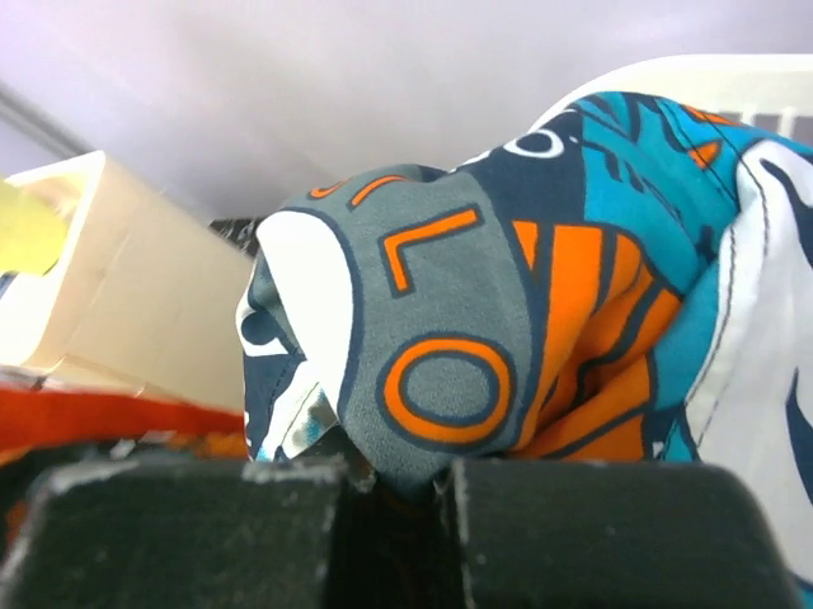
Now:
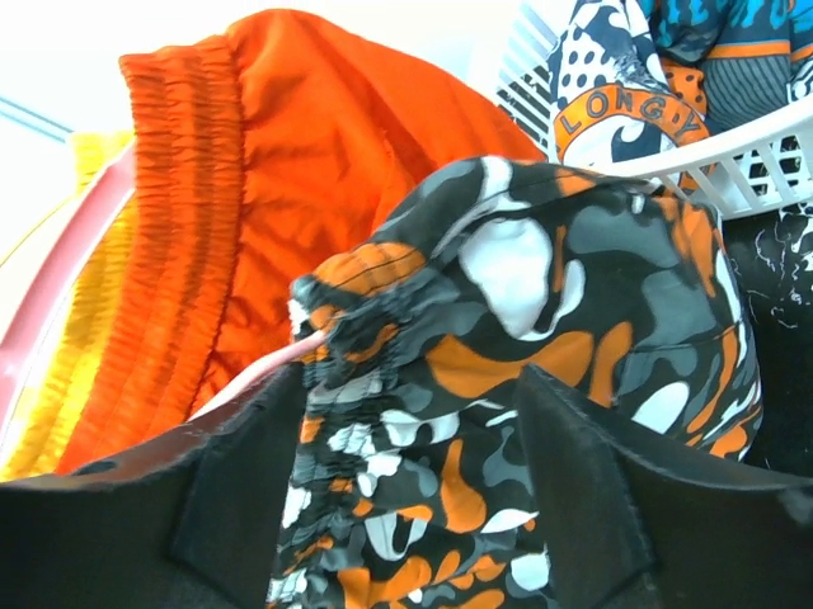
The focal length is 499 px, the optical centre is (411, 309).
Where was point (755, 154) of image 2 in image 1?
out of view
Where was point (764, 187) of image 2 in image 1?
out of view
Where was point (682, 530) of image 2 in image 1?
on the gripper
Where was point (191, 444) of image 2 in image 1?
on the gripper
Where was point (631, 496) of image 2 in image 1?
on the gripper
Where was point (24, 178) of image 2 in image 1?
out of view
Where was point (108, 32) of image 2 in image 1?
out of view
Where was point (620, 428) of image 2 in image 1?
on the gripper
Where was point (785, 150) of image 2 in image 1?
out of view
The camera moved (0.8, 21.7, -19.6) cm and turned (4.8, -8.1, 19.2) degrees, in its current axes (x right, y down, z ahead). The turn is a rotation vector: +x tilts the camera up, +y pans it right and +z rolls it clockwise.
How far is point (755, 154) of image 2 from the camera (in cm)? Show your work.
Match in image 1: out of view, so can't triangulate
Depth ≈ 36.4 cm
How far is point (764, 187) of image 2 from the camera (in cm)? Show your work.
Match in image 1: out of view, so can't triangulate
Depth ≈ 38.9 cm
